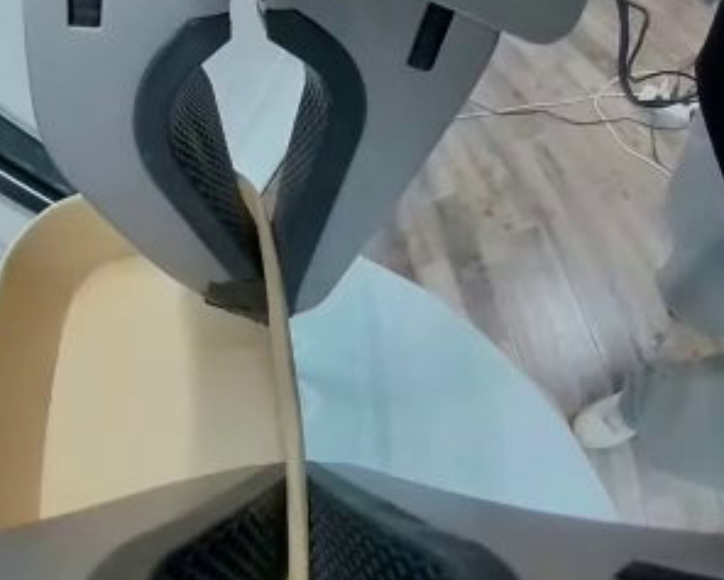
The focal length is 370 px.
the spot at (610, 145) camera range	1.099 meters
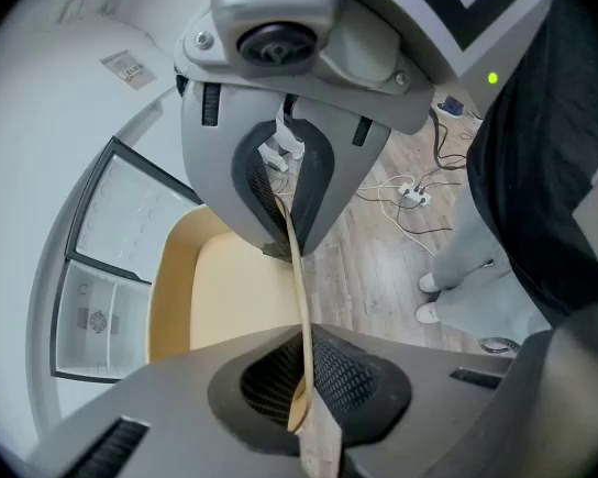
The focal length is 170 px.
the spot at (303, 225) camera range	0.118 meters
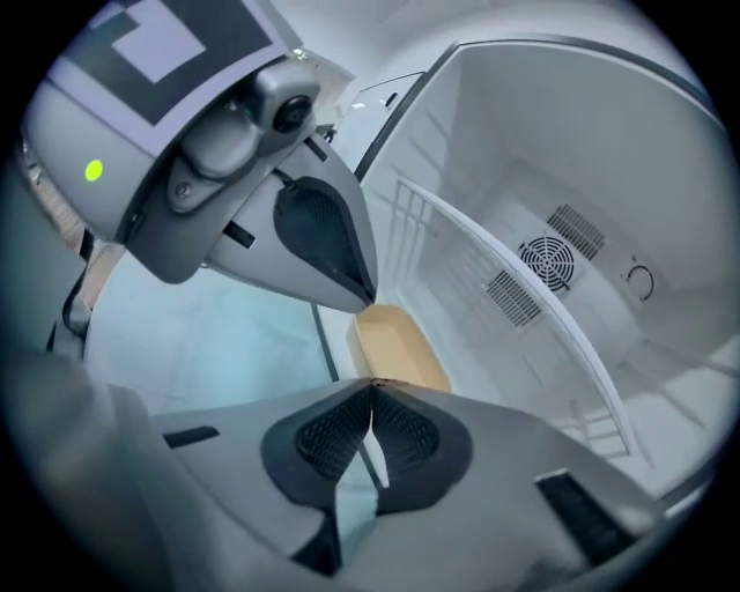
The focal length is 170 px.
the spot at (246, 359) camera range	0.196 meters
